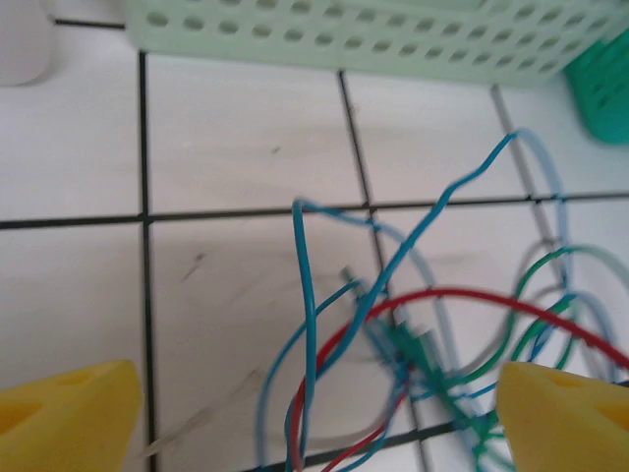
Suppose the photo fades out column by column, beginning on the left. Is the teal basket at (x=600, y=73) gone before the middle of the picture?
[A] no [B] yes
A

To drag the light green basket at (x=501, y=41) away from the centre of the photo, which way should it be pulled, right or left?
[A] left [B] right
B

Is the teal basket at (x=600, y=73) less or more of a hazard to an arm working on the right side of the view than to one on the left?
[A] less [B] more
B

